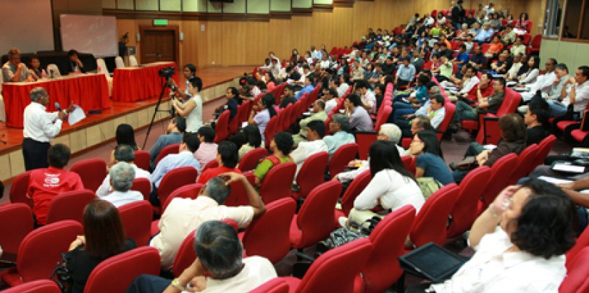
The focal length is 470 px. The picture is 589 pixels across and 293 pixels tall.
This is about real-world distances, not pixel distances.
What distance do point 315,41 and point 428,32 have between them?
5332 mm

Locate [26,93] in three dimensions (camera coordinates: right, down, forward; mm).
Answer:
(-4033, -788, 7000)

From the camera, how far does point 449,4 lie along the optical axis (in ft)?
87.4

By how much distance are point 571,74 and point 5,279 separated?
939cm

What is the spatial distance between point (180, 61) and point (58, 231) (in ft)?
50.4

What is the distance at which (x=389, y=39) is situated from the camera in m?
20.8

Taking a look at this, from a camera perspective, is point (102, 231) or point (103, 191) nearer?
point (102, 231)

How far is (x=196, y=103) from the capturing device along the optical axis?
6.42m

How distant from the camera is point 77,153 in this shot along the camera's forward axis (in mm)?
7352

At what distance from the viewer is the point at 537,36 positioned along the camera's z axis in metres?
13.5

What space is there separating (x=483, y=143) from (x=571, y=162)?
223cm

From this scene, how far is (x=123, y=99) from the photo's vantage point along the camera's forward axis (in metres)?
9.57

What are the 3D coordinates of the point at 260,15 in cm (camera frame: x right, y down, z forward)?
(-142, -543, 1931)

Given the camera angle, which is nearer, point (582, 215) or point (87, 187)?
point (582, 215)

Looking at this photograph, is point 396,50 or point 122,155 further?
point 396,50

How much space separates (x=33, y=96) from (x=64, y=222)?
133 inches

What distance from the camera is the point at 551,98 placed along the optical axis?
7.24 meters

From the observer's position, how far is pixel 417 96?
320 inches

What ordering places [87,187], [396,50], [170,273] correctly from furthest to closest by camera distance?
[396,50], [87,187], [170,273]

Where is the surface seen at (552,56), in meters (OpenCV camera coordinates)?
(5.37, -1.87, 9.71)

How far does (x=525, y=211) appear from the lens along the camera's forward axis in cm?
171

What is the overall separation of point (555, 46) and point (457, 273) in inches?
366

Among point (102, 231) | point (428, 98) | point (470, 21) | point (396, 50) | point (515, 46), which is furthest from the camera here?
point (470, 21)
